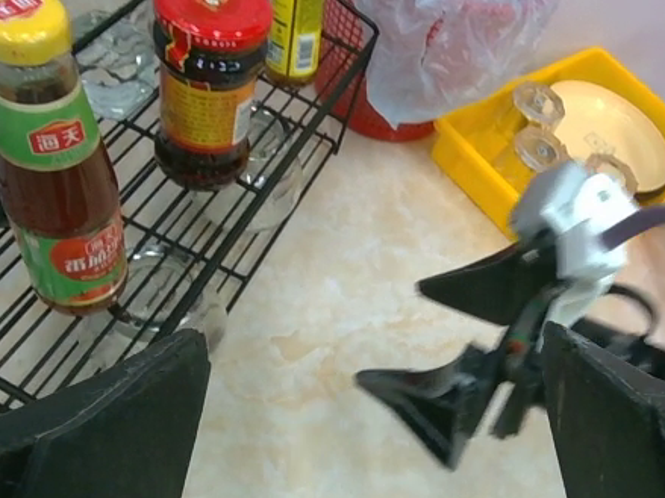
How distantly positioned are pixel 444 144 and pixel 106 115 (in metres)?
0.38

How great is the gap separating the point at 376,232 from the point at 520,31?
242 mm

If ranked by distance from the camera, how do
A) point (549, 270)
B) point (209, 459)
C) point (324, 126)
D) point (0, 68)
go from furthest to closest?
point (324, 126), point (209, 459), point (549, 270), point (0, 68)

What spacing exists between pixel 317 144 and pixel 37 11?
0.47 m

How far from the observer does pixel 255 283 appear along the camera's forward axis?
1.856 feet

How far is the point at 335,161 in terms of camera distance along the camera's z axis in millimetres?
679

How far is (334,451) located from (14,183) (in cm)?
33.3

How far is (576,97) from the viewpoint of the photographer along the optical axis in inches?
32.28

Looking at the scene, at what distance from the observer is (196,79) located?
13.61 inches

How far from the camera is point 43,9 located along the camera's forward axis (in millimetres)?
220

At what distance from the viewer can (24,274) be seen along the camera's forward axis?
516 mm

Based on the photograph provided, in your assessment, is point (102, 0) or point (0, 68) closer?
point (0, 68)

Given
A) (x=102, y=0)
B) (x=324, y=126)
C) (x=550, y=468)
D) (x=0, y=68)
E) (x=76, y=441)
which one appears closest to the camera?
(x=76, y=441)

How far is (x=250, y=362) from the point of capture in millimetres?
520

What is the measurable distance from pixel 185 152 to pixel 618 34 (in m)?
0.73

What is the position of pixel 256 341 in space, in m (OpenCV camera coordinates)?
(-0.067, 0.083, 0.533)

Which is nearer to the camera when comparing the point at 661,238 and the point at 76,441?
the point at 76,441

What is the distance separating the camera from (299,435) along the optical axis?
1.621ft

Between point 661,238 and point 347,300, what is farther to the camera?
point 661,238

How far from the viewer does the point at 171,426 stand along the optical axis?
0.411 feet

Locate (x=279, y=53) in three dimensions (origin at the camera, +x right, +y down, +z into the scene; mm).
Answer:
(-42, -158, 485)

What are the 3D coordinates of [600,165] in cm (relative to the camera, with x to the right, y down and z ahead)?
(30.5, -9.5, 65.7)

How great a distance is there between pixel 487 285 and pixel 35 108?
0.26 metres
